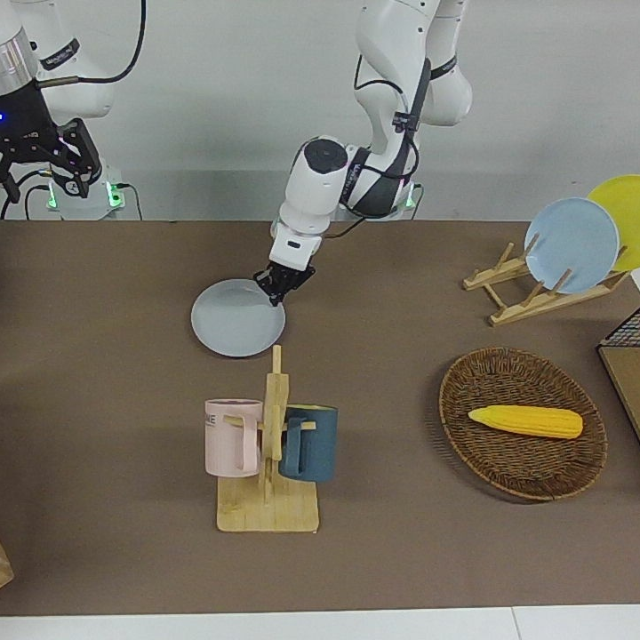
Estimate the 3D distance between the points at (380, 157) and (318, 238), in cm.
16.7
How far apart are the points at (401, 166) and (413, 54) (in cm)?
16.7
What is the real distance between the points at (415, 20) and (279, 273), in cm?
45.5
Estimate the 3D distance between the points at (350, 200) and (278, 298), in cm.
25.7
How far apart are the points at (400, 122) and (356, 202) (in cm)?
14.1
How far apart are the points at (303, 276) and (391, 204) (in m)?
0.228
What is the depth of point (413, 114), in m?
0.867
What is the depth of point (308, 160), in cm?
83.1
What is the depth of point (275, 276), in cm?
101.6
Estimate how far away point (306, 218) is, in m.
0.885
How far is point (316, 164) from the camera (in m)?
0.827
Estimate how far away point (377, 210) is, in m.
0.912
